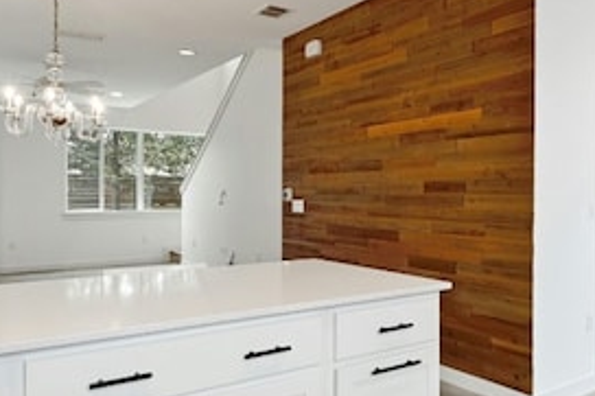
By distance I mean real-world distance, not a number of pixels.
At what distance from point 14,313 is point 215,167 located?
236 inches

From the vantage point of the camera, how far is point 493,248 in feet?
10.9

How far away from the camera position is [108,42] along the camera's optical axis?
245 inches

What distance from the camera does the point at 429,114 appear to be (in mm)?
3829

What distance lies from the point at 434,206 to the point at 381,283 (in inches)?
74.4

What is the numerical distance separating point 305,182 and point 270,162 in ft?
2.66

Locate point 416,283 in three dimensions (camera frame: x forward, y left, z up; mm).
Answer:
(2014, -438, -304)

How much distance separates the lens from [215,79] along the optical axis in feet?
33.7

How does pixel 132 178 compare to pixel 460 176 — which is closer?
pixel 460 176

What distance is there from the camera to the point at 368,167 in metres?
4.53

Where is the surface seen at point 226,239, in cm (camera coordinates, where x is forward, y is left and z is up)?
(726, 78, -50)

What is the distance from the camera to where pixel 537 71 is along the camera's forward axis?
303cm

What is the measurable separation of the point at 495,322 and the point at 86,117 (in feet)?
10.9

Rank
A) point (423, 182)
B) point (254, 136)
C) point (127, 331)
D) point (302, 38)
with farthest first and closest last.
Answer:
point (254, 136)
point (302, 38)
point (423, 182)
point (127, 331)

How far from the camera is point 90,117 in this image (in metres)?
4.72

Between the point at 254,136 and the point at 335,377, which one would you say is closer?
the point at 335,377

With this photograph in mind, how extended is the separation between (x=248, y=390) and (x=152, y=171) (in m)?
9.42

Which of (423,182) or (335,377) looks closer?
(335,377)

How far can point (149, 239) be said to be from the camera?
34.9ft

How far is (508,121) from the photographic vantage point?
10.5ft

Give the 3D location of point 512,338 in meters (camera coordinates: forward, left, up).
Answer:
(3.18, -1.26, -0.81)

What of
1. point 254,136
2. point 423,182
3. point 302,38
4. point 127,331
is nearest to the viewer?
point 127,331

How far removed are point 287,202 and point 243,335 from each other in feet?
14.0
